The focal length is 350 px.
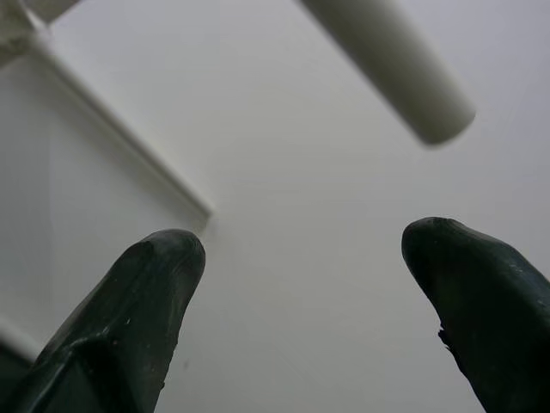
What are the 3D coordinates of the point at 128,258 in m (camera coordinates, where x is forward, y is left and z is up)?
(0.073, 0.031, -0.012)

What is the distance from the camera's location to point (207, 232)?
48.1 cm

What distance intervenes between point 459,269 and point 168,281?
0.216ft

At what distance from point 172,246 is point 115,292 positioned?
0.70 inches

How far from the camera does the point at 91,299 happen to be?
63 mm

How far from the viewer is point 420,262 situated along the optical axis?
9.7 cm

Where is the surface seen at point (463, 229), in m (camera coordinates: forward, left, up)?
(0.085, -0.046, -0.007)

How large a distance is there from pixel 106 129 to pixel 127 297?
0.423 meters

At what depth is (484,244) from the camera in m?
0.075

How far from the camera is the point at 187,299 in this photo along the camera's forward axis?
9.0 cm

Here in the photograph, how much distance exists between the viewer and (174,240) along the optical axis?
8.3 cm

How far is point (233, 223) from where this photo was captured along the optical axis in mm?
478

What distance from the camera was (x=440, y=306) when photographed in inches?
3.47

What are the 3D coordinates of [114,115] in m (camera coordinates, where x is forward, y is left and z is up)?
(0.424, 0.197, 0.107)

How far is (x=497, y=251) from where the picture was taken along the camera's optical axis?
0.071m
